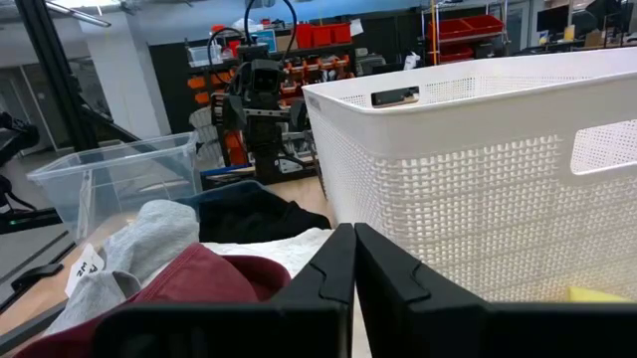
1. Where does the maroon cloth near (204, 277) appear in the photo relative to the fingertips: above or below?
The maroon cloth near (204, 277) appears below the fingertips in the photo.
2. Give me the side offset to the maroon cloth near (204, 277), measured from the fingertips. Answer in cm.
For the maroon cloth near (204, 277): 8.5 cm to the left.
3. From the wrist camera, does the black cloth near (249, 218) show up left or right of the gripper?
Looks like left.
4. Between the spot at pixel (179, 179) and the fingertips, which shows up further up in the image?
In the image, the spot at pixel (179, 179) appears further up.
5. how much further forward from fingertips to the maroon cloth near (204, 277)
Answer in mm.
Around 75 mm to go.
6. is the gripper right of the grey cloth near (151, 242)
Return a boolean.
True
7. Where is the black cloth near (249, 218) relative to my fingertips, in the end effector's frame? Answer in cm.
Measured from the fingertips in the gripper frame, the black cloth near (249, 218) lies 10.9 cm to the left, 15.0 cm down and 30.4 cm forward.
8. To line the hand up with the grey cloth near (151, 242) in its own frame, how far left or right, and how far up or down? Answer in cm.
The in-plane displacement from the gripper axis to the grey cloth near (151, 242) amounts to 17.9 cm to the left and 11.3 cm down.
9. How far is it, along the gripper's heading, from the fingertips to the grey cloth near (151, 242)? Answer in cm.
18.1 cm forward.
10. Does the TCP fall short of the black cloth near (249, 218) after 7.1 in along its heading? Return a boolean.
True
